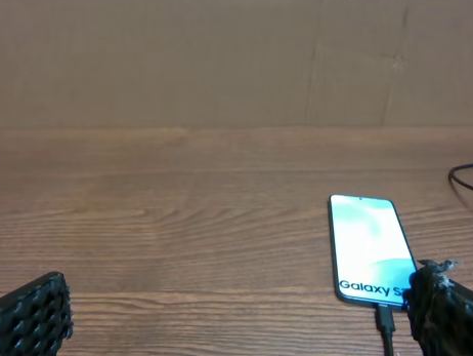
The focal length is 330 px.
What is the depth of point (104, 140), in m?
0.573
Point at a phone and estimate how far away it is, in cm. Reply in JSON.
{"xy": [371, 252], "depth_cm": 32.9}
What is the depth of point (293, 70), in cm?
58.0
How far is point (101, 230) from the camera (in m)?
0.370
